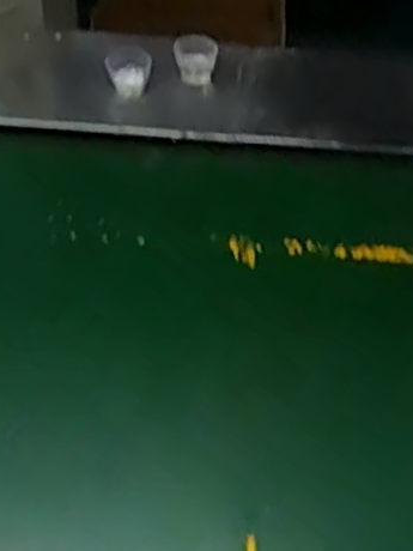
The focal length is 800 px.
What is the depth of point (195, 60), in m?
1.165
